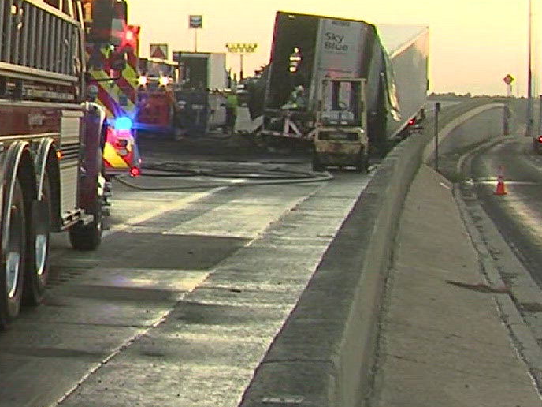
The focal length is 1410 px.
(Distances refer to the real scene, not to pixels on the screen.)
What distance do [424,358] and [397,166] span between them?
18173 mm

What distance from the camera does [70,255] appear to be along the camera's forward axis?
14.2m

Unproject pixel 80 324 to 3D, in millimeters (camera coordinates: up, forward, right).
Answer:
(-872, 10067, -1371)

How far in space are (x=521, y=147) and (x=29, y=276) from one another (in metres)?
67.9

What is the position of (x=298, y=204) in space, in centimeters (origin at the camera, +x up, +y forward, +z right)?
(-2, 2376, 47)

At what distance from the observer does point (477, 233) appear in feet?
77.7

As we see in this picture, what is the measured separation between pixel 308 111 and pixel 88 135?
1112 inches

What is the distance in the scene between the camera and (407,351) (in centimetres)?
1077

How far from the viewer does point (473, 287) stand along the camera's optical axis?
52.0 feet

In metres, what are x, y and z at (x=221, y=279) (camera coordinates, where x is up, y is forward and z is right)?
(-0.70, 12.89, -0.45)

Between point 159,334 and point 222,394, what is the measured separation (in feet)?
6.49

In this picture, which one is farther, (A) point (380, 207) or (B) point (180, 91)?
(B) point (180, 91)

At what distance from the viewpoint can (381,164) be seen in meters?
35.5

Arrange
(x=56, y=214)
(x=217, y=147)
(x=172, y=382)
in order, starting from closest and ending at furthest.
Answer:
(x=172, y=382) → (x=56, y=214) → (x=217, y=147)

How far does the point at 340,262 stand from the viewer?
11.5 m

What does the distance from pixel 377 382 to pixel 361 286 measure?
2.42ft

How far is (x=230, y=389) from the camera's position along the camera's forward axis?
26.3 ft

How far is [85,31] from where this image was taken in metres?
13.6

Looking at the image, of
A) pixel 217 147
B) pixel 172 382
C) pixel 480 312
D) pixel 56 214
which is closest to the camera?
pixel 172 382

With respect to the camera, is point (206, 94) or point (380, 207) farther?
point (206, 94)

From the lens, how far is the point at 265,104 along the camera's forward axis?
42.9 meters

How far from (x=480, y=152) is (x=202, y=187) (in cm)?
4042

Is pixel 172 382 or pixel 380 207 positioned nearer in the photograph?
pixel 172 382
